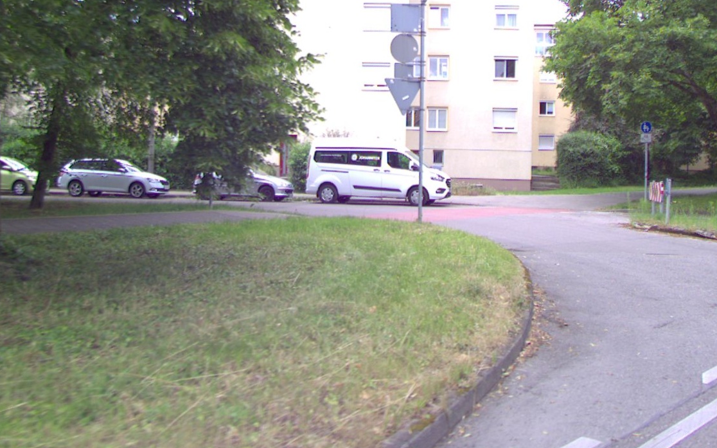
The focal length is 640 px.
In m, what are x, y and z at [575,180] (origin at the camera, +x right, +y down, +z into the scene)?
(12.41, -2.40, 36.57)

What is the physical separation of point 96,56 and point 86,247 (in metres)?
4.87

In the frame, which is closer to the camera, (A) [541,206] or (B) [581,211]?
(B) [581,211]

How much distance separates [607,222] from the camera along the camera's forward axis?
16.2 m

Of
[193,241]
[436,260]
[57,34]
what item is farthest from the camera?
[193,241]

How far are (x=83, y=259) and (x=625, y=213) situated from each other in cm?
1602

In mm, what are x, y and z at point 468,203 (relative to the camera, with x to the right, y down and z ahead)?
(4019, -736, 23334)

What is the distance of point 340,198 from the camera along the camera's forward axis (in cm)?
2462

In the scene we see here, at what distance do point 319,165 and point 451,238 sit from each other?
12.8 m

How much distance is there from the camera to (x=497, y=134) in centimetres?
3660

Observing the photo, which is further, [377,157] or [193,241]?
[377,157]

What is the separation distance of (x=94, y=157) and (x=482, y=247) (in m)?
10.8

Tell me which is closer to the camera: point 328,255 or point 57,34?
point 57,34

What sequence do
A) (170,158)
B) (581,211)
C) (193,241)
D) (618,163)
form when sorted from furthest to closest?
(618,163)
(581,211)
(193,241)
(170,158)

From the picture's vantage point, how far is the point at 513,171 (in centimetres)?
3675

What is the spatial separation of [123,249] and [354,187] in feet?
45.0

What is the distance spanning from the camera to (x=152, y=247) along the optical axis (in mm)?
9547

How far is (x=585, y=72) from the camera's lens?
2112 cm

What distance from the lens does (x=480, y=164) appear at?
3682cm

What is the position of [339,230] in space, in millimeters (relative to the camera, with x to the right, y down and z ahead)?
(-329, 97, 11165)

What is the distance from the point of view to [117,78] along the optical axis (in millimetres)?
5331

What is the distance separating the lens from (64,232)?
33.9 feet

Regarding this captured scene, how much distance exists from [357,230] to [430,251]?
7.63 feet
